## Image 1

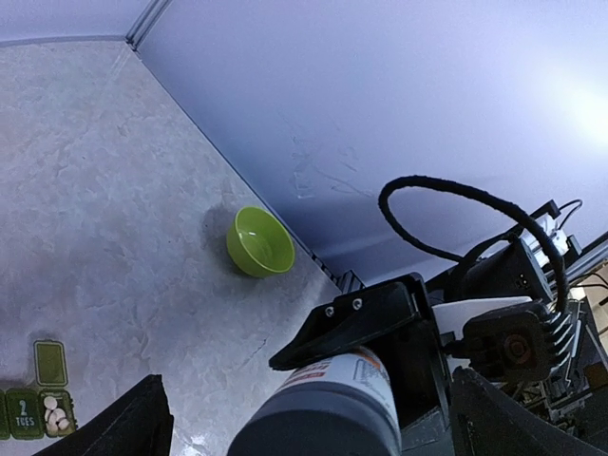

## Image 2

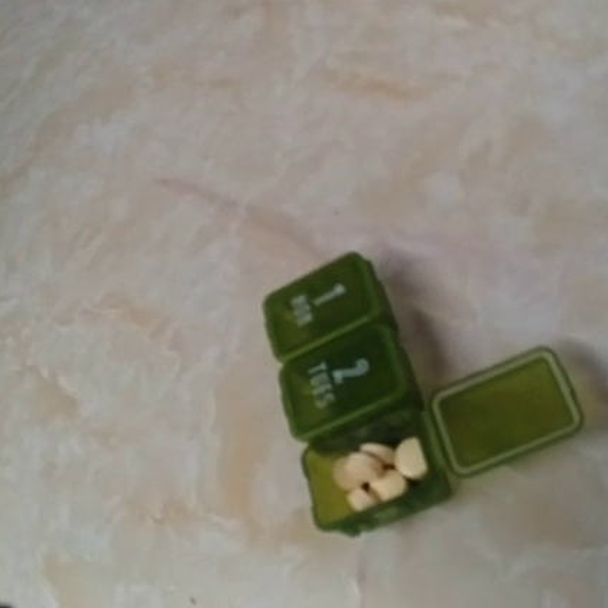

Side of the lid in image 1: left.
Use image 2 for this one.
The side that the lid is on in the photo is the right.
